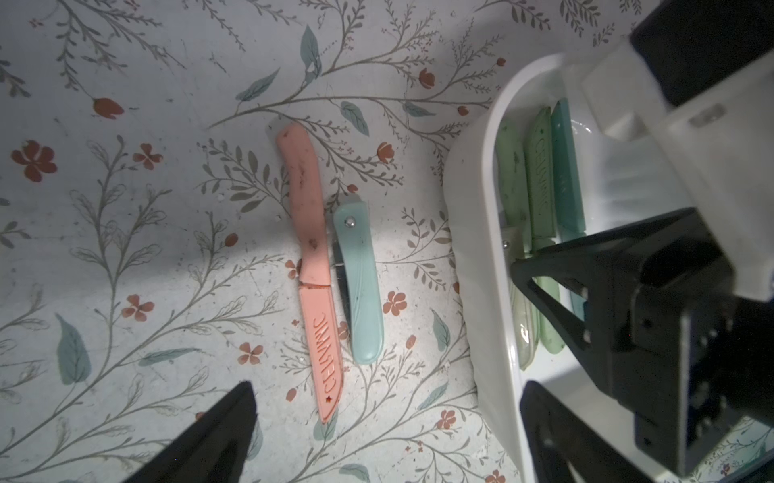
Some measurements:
Compute the left/right, up/down and forward/back components of the move to the salmon-pink knife @ (311, 234), in the hand frame.
Answer:
Left by 43 millimeters, up by 21 millimeters, forward by 79 millimeters.
how far the teal folding knife @ (360, 283) from gripper fingers
Answer:
About 77 millimeters.
